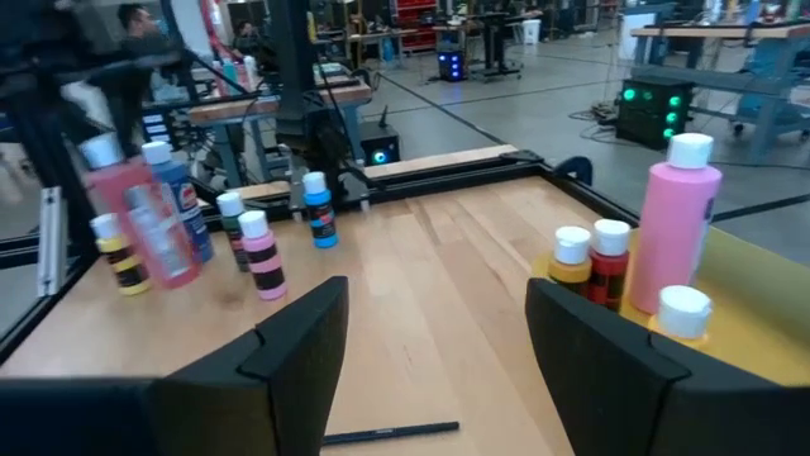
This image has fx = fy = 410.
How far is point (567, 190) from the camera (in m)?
0.643
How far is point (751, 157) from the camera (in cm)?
279.9
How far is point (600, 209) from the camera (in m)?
0.569
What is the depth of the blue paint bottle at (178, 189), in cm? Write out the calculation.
True size ≈ 16.4 cm
Opposite edges: (155, 142), (211, 257)
Size in the image = √((211 − 155)² + (257 − 142)²) = 128 px
Distance from the camera = focal length × true size ÷ size in the image = 410 × 16.4 ÷ 128 = 52.5 cm
